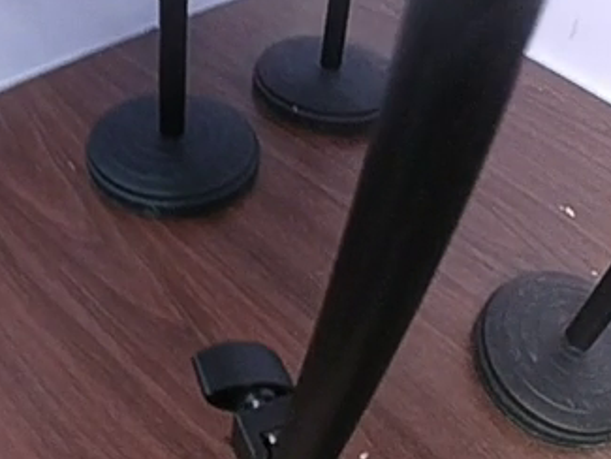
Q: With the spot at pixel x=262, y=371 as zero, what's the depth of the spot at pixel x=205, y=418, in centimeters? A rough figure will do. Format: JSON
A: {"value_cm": 15}
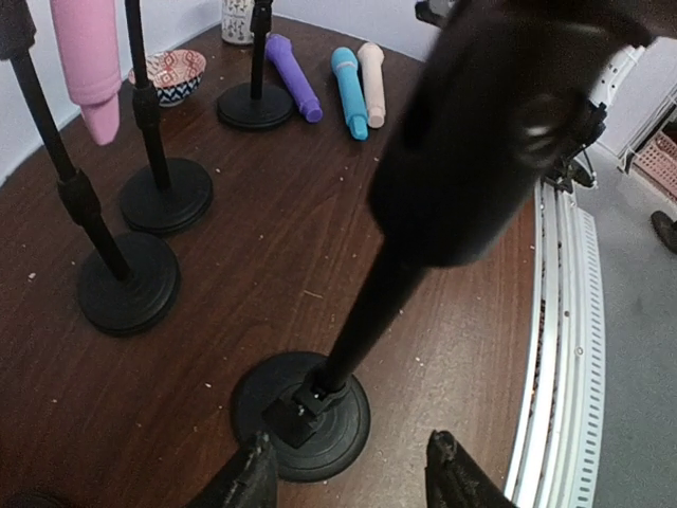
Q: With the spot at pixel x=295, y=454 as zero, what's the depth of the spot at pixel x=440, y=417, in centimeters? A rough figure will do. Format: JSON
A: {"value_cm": 5}
